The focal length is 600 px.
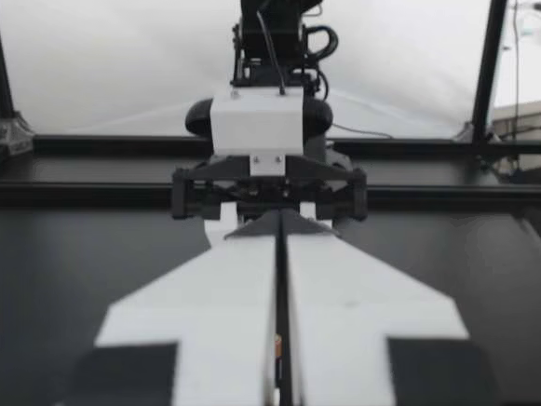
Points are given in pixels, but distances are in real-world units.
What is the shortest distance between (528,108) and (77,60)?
2.416ft

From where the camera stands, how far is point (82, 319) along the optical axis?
0.55 metres

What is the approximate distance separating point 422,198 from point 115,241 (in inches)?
14.52

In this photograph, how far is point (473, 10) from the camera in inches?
32.70

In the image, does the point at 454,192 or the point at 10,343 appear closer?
the point at 10,343

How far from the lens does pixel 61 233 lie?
0.68 metres

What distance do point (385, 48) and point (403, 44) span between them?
2.6 cm

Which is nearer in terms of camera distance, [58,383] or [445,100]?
[58,383]

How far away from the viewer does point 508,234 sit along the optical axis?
2.181 feet

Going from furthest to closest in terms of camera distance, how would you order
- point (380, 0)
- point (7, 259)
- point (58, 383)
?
point (380, 0), point (7, 259), point (58, 383)

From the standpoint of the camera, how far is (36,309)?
565mm

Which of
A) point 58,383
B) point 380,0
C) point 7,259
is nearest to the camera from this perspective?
point 58,383

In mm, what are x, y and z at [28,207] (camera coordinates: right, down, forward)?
(-294, 5, 732)

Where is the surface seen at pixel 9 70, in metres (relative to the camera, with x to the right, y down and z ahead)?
(-0.389, -0.199, 0.897)

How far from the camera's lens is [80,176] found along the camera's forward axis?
81.1cm

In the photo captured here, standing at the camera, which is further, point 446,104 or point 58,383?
point 446,104

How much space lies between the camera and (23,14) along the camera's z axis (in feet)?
2.81

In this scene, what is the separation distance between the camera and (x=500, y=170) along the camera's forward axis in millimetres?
833

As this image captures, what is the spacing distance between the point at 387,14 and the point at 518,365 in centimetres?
53.6

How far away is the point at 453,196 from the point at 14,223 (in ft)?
1.73

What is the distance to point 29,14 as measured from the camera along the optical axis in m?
0.86

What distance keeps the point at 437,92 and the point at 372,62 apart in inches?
4.29

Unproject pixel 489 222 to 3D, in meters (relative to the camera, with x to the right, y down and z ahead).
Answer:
(0.255, 0.022, 0.687)
